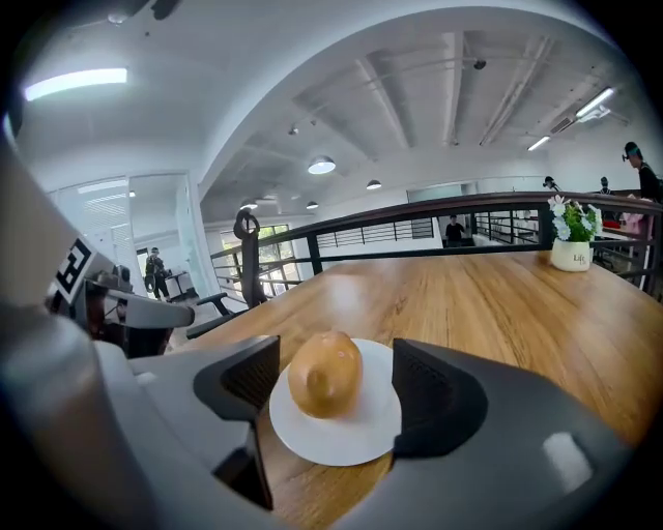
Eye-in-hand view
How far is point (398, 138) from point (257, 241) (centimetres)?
approx. 527 centimetres
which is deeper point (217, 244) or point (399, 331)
point (217, 244)
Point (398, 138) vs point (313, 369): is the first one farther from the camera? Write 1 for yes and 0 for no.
1
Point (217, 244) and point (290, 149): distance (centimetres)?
approx. 384 centimetres
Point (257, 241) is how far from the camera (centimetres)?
approx. 76 centimetres
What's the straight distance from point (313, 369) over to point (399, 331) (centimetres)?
approx. 16 centimetres
